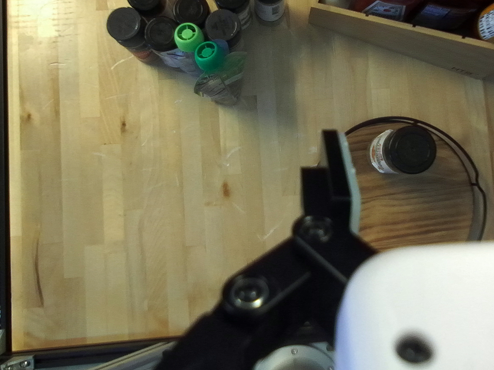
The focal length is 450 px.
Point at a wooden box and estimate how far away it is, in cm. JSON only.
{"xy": [454, 52], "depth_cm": 58.9}
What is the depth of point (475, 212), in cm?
62.9
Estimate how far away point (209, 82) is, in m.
0.534
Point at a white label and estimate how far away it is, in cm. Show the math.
Pixel: (389, 11)
Edges: (367, 7), (404, 13)
Size in pixels = sqrt((404 - 367)^2 + (13 - 7)^2) = 37 px
True size ≈ 4.8 cm
Depth = focal length * true size / size in pixels = 450 * 4.8 / 37 = 58.4 cm
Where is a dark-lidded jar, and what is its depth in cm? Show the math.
Pixel: (124, 23)
Edges: (111, 12), (151, 49)
Size in pixels = sqrt((151 - 111)^2 + (49 - 12)^2) = 54 px
True size ≈ 6.3 cm
Depth = focal length * true size / size in pixels = 450 * 6.3 / 54 = 52.5 cm
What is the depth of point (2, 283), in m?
0.612
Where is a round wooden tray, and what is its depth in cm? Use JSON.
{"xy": [417, 206], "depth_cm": 62.0}
